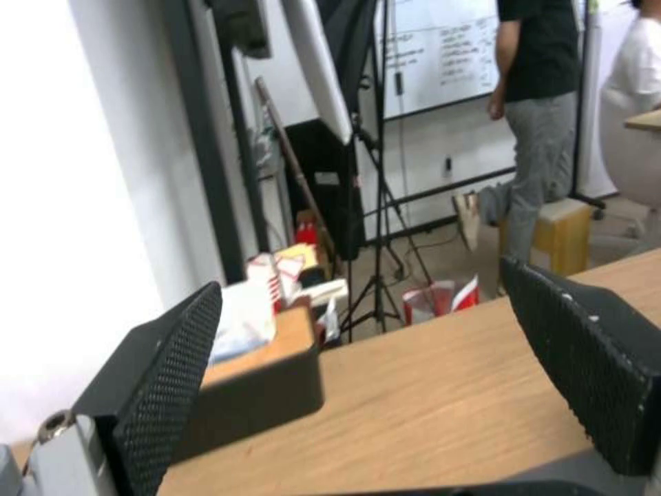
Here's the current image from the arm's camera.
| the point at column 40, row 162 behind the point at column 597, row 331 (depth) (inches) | 13.5 |
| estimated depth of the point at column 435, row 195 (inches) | 106.1 |
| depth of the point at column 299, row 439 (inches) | 17.2 |
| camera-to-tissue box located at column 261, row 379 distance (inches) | 17.0 |
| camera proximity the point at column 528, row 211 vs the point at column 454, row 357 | point at column 454, row 357 |
